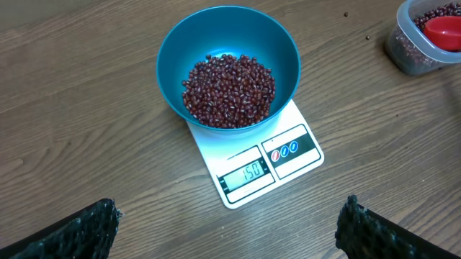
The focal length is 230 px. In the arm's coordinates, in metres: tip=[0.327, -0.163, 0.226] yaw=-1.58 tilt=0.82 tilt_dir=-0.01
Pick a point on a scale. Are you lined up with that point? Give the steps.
Scale: pixel (256, 157)
Going straight down, the gripper lands at: (230, 216)
Offset right in the picture ≈ 0.036 m
Offset up in the picture ≈ 0.075 m
Picture right, in the arm's axes = (cos(yaw), sin(yaw)) = (cos(-1.58), sin(-1.58)) = (-0.009, -1.000)
Picture up, in the arm's axes = (-sin(yaw), cos(yaw)) = (1.000, -0.009)
Move = offset right × picture right + offset up × picture up = 0.036 × (-0.009, -1.000) + 0.075 × (1.000, -0.009) = (0.075, -0.037) m
Target = tip + move = (0.327, -0.163) + (0.075, -0.037) = (0.402, -0.200) m
Length of the move = √(0.075² + (-0.037)²) = 0.084 m
Lined up (within 0.02 m)? 0.084 ≥ 0.02, so no
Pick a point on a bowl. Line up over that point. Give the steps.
Bowl: pixel (227, 29)
Going straight down, the gripper lands at: (230, 216)
Offset right in the picture ≈ -0.004 m
Offset up in the picture ≈ 0.244 m
Picture right, in the arm's axes = (cos(yaw), sin(yaw)) = (cos(-1.58), sin(-1.58)) = (-0.009, -1.000)
Picture up, in the arm's axes = (-sin(yaw), cos(yaw)) = (1.000, -0.009)
Move = offset right × picture right + offset up × picture up = -0.004 × (-0.009, -1.000) + 0.244 × (1.000, -0.009) = (0.244, 0.002) m
Target = tip + move = (0.327, -0.163) + (0.244, 0.002) = (0.571, -0.161) m
Length of the move = √(0.244² + 0.002²) = 0.244 m
Already lined up (within 0.02 m)? 0.244 ≥ 0.02, so no
